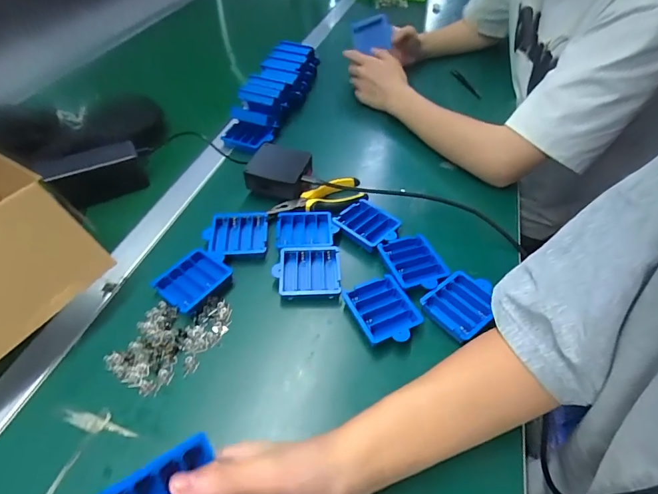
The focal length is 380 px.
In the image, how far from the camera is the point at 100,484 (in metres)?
0.32

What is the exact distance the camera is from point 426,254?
0.47 m

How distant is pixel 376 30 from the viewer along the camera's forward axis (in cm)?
75.2

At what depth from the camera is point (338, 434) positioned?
0.29 metres

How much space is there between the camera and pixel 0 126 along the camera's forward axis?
616 mm

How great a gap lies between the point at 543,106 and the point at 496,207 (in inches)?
5.61

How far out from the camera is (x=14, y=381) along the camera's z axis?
1.295ft

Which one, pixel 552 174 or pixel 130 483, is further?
pixel 552 174

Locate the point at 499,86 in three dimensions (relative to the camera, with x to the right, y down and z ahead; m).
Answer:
(0.328, -0.309, 0.722)

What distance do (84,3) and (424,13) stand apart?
96.2cm

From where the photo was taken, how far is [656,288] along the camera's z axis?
226 millimetres

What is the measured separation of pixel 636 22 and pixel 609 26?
2.9 cm

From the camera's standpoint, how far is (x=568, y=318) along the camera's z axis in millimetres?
293

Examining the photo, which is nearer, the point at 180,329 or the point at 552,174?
the point at 180,329

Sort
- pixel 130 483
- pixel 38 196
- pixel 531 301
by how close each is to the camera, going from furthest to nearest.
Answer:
pixel 38 196 > pixel 531 301 > pixel 130 483

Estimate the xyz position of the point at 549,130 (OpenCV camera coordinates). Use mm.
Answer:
(287, -151, 488)

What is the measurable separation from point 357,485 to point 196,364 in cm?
19.8

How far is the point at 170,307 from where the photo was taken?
0.42 m

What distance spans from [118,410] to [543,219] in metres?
0.76

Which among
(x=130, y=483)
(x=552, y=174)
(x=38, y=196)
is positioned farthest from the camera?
(x=552, y=174)

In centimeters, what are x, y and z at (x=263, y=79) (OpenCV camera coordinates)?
(-11.5, -29.6, 66.6)

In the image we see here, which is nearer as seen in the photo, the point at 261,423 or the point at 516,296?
the point at 516,296
